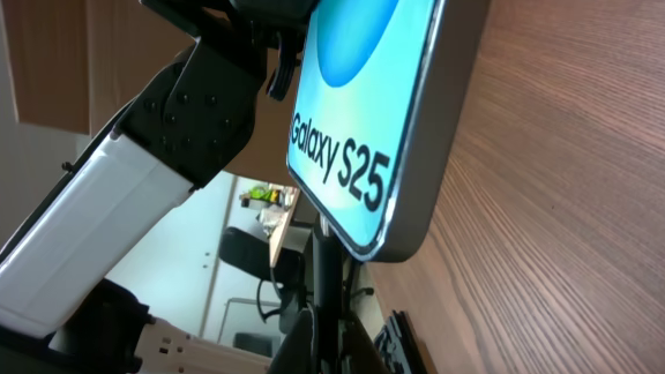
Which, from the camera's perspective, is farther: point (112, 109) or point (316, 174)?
point (112, 109)

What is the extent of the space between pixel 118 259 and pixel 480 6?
10.37 inches

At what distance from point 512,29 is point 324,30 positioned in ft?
1.513

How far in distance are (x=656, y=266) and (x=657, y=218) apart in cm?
3.4

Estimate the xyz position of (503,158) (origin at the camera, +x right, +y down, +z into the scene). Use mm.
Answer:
(197, -32, 430)

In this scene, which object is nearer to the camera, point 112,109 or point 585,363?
point 585,363

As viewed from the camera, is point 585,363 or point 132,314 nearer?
point 585,363

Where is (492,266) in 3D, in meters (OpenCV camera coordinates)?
(0.177, 0.088, 0.414)

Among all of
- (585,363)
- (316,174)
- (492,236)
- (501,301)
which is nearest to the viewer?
(316,174)

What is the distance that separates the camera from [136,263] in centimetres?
286.4

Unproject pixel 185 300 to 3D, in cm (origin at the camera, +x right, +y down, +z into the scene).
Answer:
(-122.1, 94.4, 307.9)

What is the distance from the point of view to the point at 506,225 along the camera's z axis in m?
0.407

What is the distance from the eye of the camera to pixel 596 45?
344 mm

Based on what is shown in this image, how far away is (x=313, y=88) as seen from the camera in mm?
96

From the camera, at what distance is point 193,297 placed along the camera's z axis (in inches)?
121.08

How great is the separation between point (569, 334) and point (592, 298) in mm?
38

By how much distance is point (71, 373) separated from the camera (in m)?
0.272

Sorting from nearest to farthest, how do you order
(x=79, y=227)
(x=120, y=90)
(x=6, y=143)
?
1. (x=79, y=227)
2. (x=120, y=90)
3. (x=6, y=143)

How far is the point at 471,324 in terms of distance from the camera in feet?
1.396

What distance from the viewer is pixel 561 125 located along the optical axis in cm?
36.2

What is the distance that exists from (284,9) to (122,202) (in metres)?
0.177

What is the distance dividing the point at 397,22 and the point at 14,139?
3091mm

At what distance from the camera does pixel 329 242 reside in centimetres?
9.1
